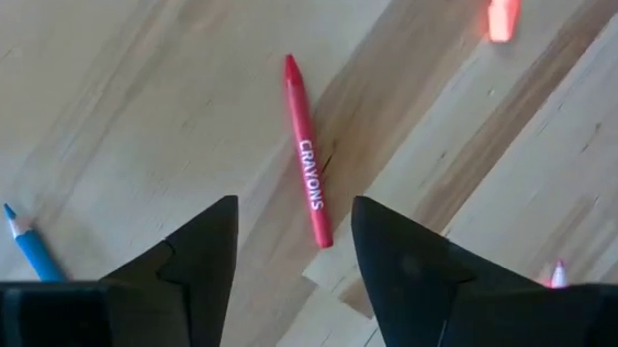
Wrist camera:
Q: To aim at the blue pencil, where should the TCP go, across and up or down?
A: For the TCP to aim directly at the blue pencil, the required in-plane correction is 11.7 centimeters left and 3.5 centimeters down.
Q: How far is the blue pencil in front of your fingers, counting only the gripper's forward direction?
A: Only counting the approach direction, the blue pencil is forward of the fingertip plane by 3.7 centimeters.
Q: From the wrist camera view, how far is the red crayon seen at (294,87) from the fingertips?
A: Straight-line range from the fingertips to the red crayon: 6.5 centimeters.
